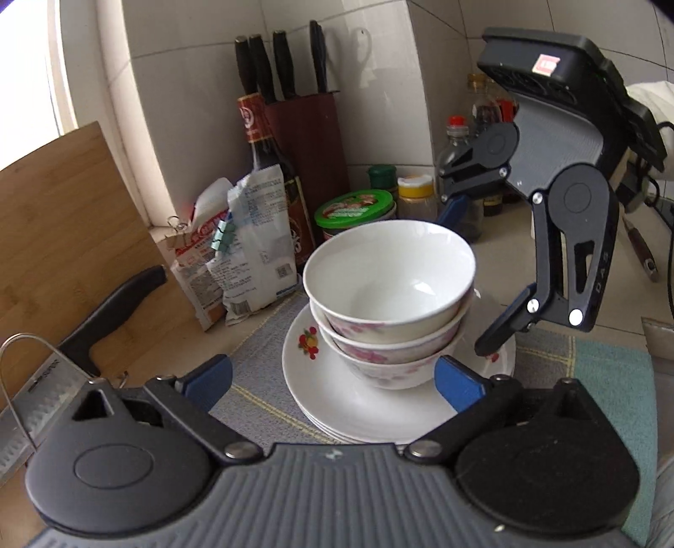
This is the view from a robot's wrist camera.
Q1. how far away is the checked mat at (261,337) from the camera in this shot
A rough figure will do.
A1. About 33 centimeters

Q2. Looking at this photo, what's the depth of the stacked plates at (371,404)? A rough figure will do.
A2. About 22 centimeters

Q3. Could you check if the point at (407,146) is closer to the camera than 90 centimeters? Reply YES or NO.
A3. YES

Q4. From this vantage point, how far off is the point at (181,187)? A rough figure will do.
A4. About 36 centimeters

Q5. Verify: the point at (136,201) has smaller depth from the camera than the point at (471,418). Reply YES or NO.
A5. NO

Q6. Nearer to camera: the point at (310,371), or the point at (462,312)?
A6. The point at (462,312)

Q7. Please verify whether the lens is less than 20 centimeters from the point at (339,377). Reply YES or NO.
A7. NO

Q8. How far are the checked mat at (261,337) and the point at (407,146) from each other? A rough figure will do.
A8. About 32 centimeters

